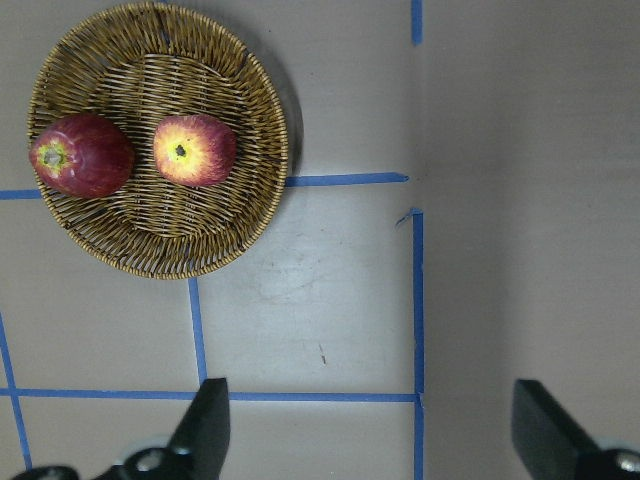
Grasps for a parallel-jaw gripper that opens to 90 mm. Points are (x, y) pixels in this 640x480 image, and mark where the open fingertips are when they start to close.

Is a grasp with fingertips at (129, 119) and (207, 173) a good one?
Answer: No

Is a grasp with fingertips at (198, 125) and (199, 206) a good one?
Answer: No

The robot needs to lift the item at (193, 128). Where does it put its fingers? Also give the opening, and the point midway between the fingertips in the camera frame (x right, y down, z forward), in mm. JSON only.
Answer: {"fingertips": [[197, 99], [202, 199]], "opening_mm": 90, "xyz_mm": [-117, -81, 425]}

